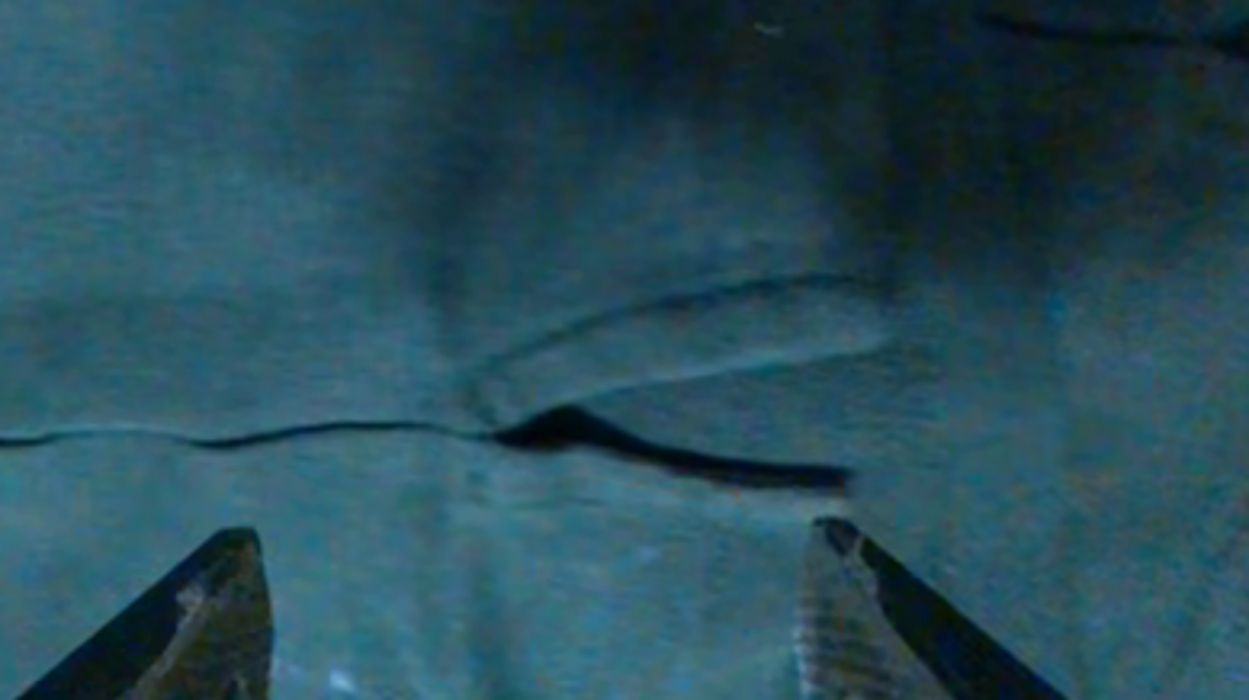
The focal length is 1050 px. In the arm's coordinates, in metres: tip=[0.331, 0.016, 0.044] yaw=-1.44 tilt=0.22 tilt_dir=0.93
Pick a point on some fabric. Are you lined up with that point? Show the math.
Fabric: pixel (460, 75)
Going straight down, the gripper lands at: (591, 363)
Gap right in the image ≈ -0.019 m
Gap up in the image ≈ 0.041 m
Image right, in the arm's axes = (cos(yaw), sin(yaw)) = (cos(-1.44), sin(-1.44)) = (0.130, -0.991)
Image up, in the arm's axes = (-sin(yaw), cos(yaw)) = (0.991, 0.130)
Move = gap right * image right + gap up * image up = -0.019 * (0.130, -0.991) + 0.041 * (0.991, 0.130) = (0.038, 0.024) m
Goal = tip + move = (0.331, 0.016) + (0.038, 0.024) = (0.369, 0.040) m
Distance to move = sqrt(0.038^2 + 0.024^2) = 0.045 m
Lined up (within 0.02 m)? 0.045 >= 0.02, so no
